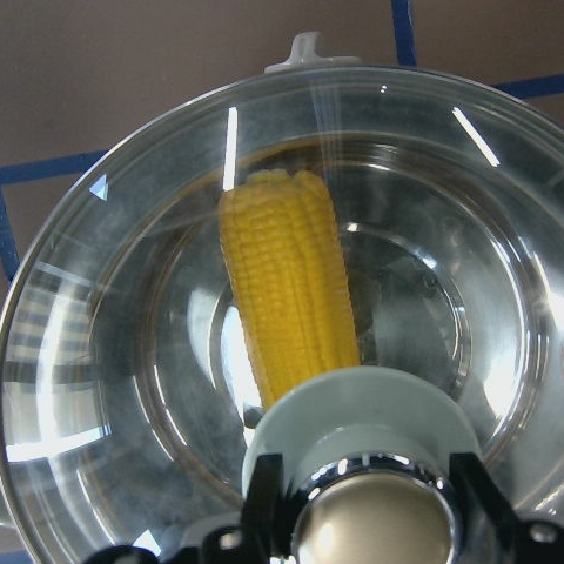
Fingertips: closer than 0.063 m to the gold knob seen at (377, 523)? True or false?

true

